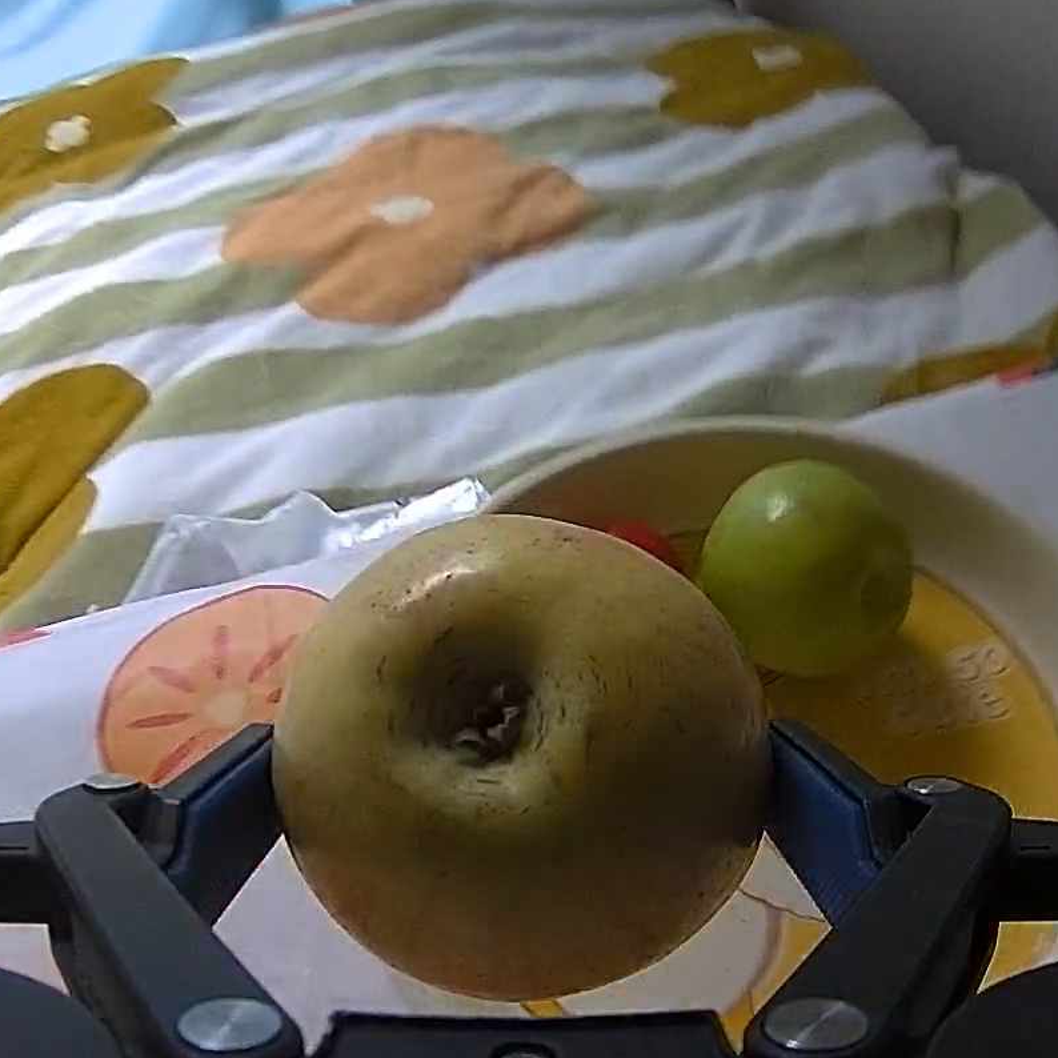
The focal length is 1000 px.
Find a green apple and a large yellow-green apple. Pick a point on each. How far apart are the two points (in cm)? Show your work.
Green apple: pixel (804, 566), depth ≈ 22.7 cm
Large yellow-green apple: pixel (523, 753), depth ≈ 11.0 cm
Gap across the image ≈ 6.7 cm
Depth gap = 22.7 − 11.0 = 11.7 cm
Distance = √(gap across the image² + depth gap²) = √(6.7² + 11.7²) = 13.5 cm
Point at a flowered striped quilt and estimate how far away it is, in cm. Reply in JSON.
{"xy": [381, 248], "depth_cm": 72.9}
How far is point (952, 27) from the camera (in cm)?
90.6
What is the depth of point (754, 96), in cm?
83.8
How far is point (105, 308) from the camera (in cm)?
71.1
